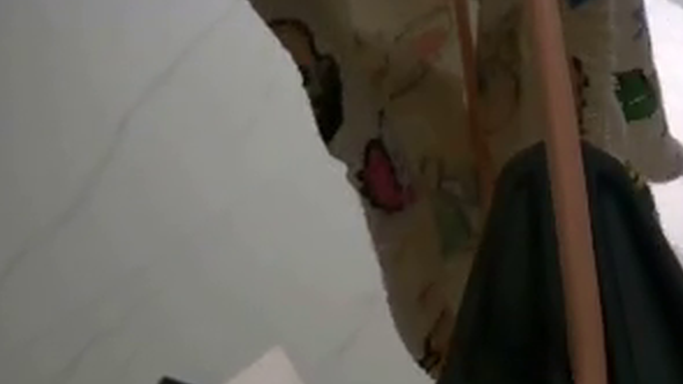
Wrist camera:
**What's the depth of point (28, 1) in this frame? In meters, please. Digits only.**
2.38

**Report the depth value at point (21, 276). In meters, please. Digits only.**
1.69

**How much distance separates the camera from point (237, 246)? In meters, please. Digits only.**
1.51

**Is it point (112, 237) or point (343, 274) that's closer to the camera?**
point (343, 274)

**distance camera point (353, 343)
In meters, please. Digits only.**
1.28

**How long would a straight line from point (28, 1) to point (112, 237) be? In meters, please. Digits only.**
1.07

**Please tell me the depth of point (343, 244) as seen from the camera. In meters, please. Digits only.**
1.42

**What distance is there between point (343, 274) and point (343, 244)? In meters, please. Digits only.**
0.07

